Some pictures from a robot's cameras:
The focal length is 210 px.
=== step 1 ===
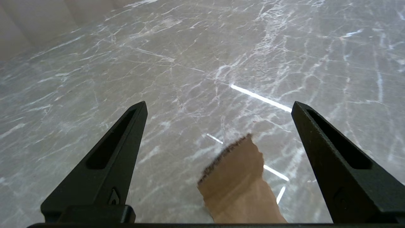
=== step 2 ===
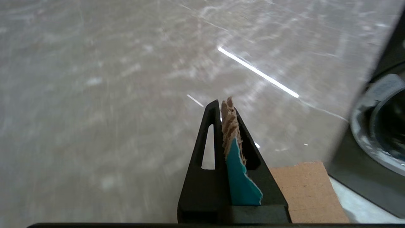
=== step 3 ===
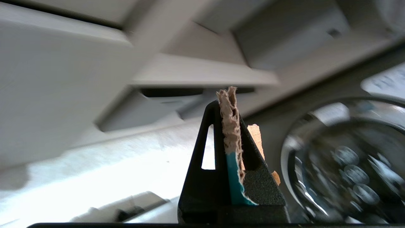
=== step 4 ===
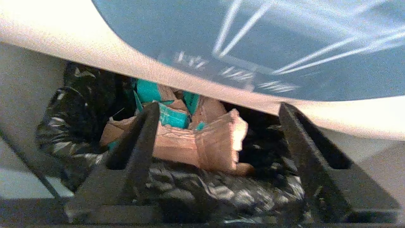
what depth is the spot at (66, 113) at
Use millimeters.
The camera is 224 mm from the spot at (66, 113).
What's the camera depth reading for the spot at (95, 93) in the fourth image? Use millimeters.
Its depth is about 271 mm.
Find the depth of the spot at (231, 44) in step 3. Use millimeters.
Somewhere near 730 mm.
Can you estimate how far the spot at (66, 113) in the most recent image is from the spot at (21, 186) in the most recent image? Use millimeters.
Looks like 208 mm.
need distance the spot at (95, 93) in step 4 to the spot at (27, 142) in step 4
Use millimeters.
Around 151 mm, point to point.
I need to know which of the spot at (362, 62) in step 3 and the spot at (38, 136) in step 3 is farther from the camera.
The spot at (362, 62) in step 3 is further.
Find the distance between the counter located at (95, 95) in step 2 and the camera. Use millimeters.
The counter located at (95, 95) in step 2 sits about 212 mm away.
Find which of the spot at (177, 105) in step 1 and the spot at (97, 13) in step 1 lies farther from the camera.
I think the spot at (97, 13) in step 1.
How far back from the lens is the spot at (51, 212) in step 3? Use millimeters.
553 mm, roughly.
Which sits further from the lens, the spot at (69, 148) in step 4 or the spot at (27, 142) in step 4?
It's the spot at (27, 142) in step 4.
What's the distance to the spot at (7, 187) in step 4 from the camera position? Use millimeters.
Maybe 294 mm.
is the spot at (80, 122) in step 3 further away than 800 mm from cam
no
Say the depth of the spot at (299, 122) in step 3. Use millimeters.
Maybe 855 mm.
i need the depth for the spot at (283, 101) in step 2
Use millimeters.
The spot at (283, 101) in step 2 sits about 220 mm away.
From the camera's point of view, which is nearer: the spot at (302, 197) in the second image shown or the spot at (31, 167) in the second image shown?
The spot at (302, 197) in the second image shown, by the look of it.
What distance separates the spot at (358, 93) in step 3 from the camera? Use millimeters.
That's 713 mm.
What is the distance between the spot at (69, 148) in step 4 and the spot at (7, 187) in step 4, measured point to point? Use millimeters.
~189 mm
